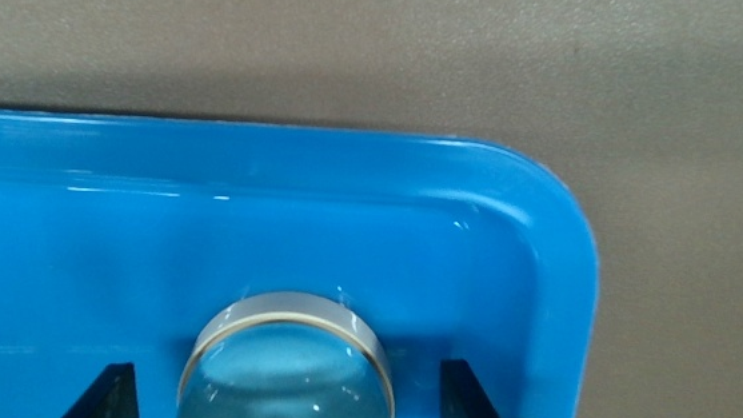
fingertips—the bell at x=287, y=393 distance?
Something like 37 mm.
